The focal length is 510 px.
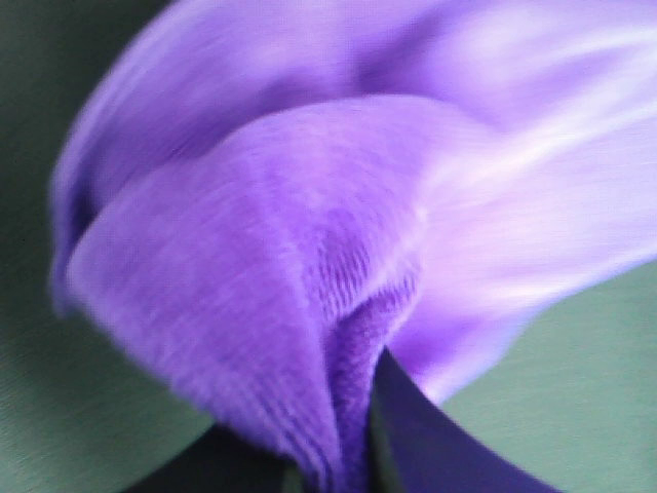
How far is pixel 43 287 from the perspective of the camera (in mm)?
155

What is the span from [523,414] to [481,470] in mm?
205

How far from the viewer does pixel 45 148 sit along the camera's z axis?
0.476 ft

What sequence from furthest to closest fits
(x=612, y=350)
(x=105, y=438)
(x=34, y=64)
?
1. (x=612, y=350)
2. (x=105, y=438)
3. (x=34, y=64)

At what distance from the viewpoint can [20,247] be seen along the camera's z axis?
150mm

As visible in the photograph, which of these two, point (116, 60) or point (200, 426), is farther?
point (200, 426)

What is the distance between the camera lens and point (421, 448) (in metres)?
0.069

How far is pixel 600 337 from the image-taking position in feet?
0.809

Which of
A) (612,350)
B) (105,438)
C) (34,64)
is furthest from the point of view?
(612,350)

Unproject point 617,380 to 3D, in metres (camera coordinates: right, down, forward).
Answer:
(0.148, 0.080, 0.261)

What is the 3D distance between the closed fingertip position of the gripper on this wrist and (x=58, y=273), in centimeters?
9.0

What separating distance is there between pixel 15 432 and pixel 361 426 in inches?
5.56

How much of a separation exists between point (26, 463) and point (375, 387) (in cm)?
14.4

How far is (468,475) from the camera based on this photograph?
62 millimetres

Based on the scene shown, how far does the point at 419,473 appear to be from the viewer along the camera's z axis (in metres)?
0.062

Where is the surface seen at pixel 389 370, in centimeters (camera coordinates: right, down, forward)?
(1.1, 2.7, 9.3)

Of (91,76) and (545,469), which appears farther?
(545,469)

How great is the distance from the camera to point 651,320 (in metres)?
0.256

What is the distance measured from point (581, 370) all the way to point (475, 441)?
0.210 metres

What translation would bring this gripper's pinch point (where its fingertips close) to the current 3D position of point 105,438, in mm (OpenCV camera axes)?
(-76, 41, 54)

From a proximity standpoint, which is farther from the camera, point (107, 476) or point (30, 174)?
point (107, 476)

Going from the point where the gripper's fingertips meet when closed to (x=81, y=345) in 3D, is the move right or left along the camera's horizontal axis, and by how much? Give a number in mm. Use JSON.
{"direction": "left", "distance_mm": 78}

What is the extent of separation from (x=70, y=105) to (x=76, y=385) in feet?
0.294

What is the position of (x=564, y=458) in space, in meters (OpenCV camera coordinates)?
(0.123, 0.121, 0.264)

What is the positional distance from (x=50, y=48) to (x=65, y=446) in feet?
0.415

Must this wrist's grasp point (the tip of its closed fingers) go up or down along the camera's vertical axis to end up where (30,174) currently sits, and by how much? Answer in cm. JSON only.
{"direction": "up", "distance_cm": 4.6}

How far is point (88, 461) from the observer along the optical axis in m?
0.175
